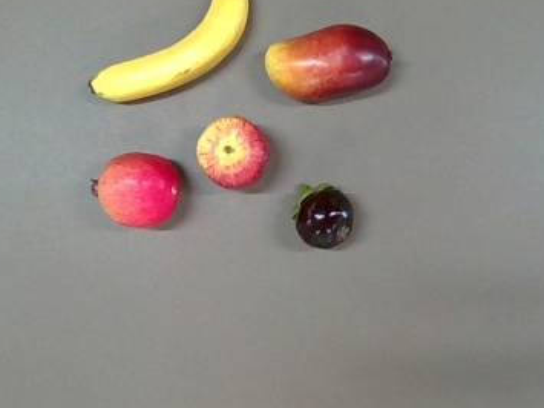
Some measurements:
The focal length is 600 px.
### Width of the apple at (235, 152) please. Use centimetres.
I'd estimate 6.8 centimetres.

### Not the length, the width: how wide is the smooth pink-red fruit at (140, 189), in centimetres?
Best guess: 8.4 centimetres.

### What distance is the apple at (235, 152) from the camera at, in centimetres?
Somewhere near 56.6 centimetres.

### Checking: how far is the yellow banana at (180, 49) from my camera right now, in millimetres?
Around 580 millimetres.

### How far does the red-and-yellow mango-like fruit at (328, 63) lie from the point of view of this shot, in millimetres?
It's 559 millimetres away.

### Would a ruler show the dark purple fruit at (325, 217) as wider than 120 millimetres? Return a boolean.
False

